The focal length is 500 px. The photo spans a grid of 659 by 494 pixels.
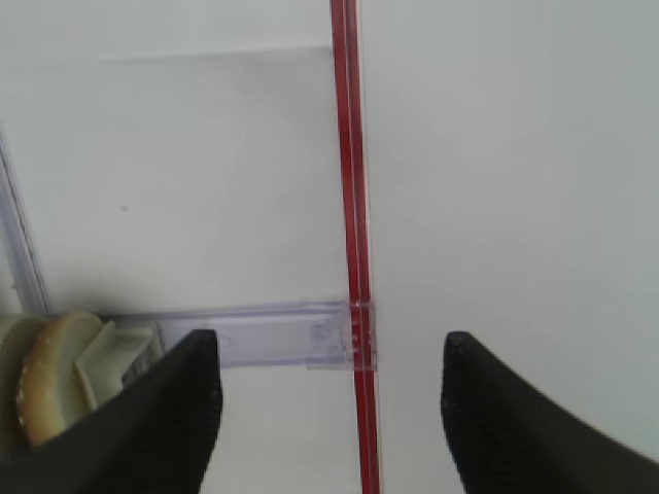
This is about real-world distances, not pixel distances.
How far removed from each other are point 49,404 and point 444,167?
186 millimetres

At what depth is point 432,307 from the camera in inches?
9.99

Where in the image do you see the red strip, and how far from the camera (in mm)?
(355,258), 246 mm

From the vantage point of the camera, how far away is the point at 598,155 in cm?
22.7

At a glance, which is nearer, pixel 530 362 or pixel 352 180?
pixel 352 180

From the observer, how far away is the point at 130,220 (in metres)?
0.241

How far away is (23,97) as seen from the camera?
0.732 ft

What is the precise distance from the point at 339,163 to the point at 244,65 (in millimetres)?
59

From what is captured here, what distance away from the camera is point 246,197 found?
236 millimetres

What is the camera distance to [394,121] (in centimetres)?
22.4

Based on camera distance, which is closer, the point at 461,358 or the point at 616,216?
the point at 461,358

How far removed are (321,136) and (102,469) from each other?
179 millimetres

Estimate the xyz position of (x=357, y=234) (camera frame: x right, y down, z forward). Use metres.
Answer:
(0.012, 0.001, 0.241)

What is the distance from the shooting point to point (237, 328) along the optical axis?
10.22 inches

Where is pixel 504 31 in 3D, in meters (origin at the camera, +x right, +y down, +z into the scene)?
(0.071, -0.083, 0.211)

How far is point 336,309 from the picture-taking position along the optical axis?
25.5cm

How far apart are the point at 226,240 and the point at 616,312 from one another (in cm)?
19.7

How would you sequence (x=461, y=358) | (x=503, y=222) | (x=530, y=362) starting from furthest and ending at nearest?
(x=530, y=362) → (x=503, y=222) → (x=461, y=358)
